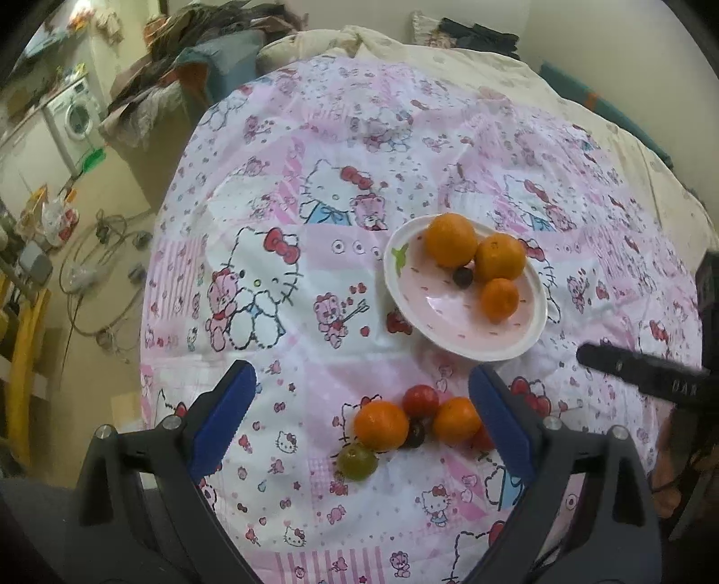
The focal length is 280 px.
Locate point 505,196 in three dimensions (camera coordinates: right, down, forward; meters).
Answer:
(0.235, -0.150, 0.392)

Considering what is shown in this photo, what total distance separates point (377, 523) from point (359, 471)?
54 millimetres

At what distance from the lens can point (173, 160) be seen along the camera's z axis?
56.4 centimetres

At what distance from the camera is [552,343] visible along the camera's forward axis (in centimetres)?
25.7

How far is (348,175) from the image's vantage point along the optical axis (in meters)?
0.364

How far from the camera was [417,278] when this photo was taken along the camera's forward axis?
0.302 metres

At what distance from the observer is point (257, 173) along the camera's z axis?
32.7 centimetres

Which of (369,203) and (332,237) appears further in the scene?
(369,203)

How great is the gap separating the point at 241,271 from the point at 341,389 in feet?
0.496

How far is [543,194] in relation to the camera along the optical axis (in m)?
0.397

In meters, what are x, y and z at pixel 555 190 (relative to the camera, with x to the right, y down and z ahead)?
(0.368, -0.186, 0.409)

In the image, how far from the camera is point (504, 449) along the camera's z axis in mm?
69

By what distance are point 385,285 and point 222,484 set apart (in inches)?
9.42

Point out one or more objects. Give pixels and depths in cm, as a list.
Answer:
- large orange (381,426): 18.7 cm
- printed bedsheet (279,135): 38.2 cm

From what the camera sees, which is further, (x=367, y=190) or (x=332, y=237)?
(x=367, y=190)

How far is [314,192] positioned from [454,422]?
0.301m

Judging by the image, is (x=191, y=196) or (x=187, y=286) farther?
(x=191, y=196)

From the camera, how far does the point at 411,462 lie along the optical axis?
197 mm
